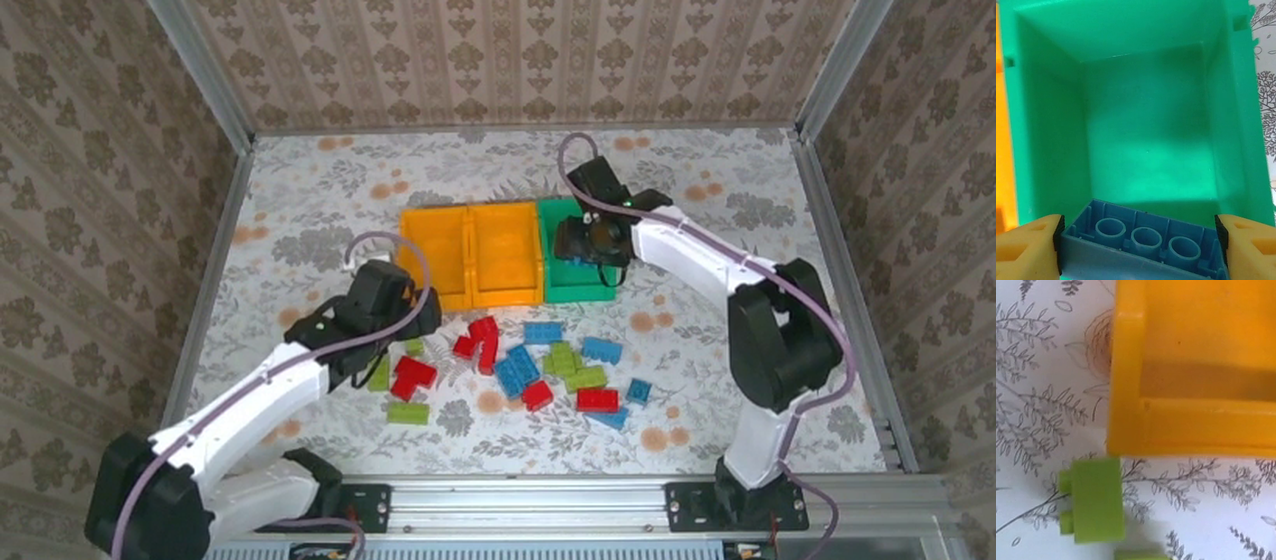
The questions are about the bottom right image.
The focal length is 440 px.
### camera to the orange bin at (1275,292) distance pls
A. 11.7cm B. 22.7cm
B. 22.7cm

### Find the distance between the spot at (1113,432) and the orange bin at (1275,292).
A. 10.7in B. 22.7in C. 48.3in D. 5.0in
D. 5.0in

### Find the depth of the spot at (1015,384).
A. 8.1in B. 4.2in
A. 8.1in

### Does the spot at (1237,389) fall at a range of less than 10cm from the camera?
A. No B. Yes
A. No

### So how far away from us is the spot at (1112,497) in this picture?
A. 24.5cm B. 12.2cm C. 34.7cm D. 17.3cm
D. 17.3cm

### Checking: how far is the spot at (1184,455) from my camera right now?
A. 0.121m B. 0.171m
B. 0.171m

